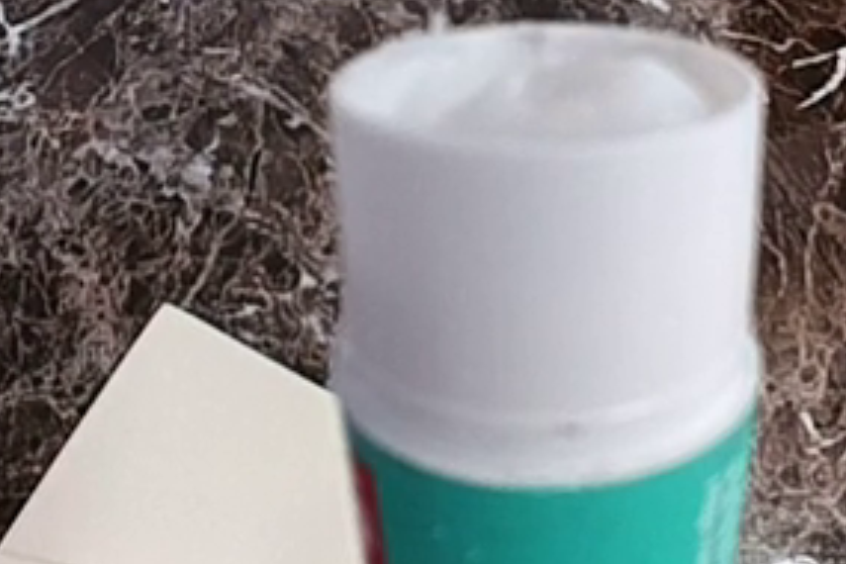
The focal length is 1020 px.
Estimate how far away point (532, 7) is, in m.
0.405
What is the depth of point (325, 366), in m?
0.298
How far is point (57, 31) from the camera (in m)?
0.336
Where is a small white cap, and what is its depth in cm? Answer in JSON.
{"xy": [544, 182], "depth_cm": 4.0}
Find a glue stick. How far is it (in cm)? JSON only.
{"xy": [544, 363], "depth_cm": 4.3}
